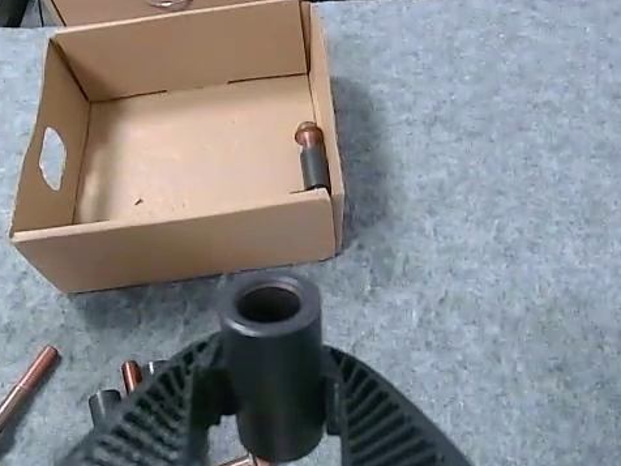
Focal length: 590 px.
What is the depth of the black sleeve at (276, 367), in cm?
12.0
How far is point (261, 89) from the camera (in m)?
0.468
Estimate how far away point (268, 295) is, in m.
0.124
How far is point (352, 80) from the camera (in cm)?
46.7
